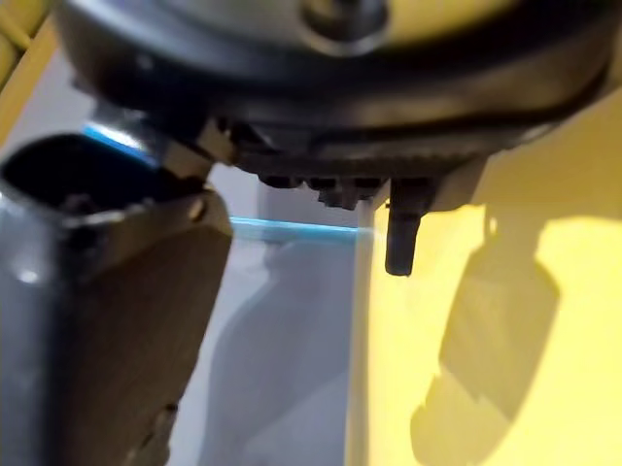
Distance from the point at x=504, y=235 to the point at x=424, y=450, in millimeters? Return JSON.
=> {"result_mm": 117}
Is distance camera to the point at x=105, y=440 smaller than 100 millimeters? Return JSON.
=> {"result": true}
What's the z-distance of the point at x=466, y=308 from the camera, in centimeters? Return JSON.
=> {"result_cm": 13.4}
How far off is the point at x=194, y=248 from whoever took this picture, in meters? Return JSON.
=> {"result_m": 0.066}
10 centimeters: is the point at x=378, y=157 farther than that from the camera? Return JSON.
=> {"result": false}
